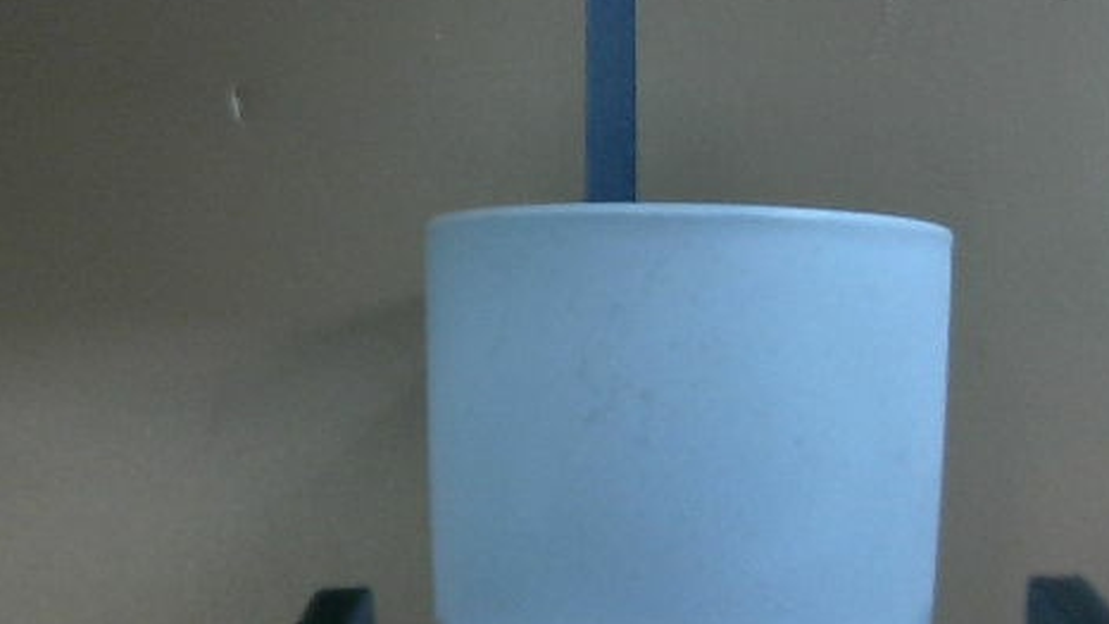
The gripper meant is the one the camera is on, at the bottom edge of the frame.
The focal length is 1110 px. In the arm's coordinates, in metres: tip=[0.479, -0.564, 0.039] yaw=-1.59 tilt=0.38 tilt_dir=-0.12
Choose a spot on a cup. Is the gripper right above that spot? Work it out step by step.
Cup: at (688, 396)
Where the gripper would land: (693, 614)
Offset right in the image ≈ -0.003 m
Offset up in the image ≈ 0.026 m
Image right, in the arm's axes = (cos(yaw), sin(yaw)) = (cos(-1.59), sin(-1.59)) = (-0.019, -1.000)
Image up, in the arm's axes = (-sin(yaw), cos(yaw)) = (1.000, -0.019)
Move = offset right × image right + offset up × image up = -0.003 × (-0.019, -1.000) + 0.026 × (1.000, -0.019) = (0.026, 0.003) m
New position = tip + move = (0.479, -0.564) + (0.026, 0.003) = (0.505, -0.561) m
Distance to move = √(0.026² + 0.003²) = 0.026 m
Lined up (within 0.02 m)? 0.026 ≥ 0.02, so no
